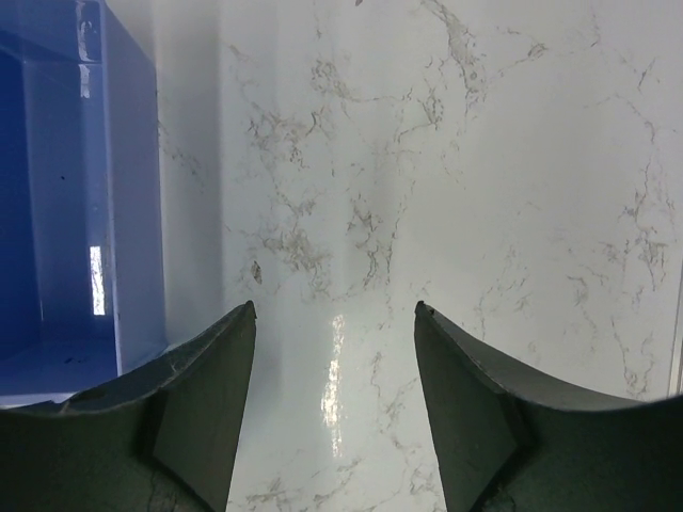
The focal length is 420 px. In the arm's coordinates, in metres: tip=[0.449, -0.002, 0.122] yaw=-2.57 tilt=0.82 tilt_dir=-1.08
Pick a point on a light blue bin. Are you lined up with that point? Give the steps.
Light blue bin: at (81, 272)
Going straight down, the gripper lands at: (321, 283)
Offset right in the image ≈ -0.139 m
Offset up in the image ≈ 0.009 m
Image right, in the arm's axes = (cos(yaw), sin(yaw)) = (cos(-2.57), sin(-2.57)) = (-0.841, -0.541)
Image up, in the arm's axes = (-sin(yaw), cos(yaw)) = (0.541, -0.841)
Move = offset right × image right + offset up × image up = -0.139 × (-0.841, -0.541) + 0.009 × (0.541, -0.841) = (0.122, 0.068) m
Goal = tip + move = (0.449, -0.002) + (0.122, 0.068) = (0.571, 0.066) m
Length of the move = √(0.122² + 0.068²) = 0.140 m
Lined up (within 0.02 m)? 0.140 ≥ 0.02, so no
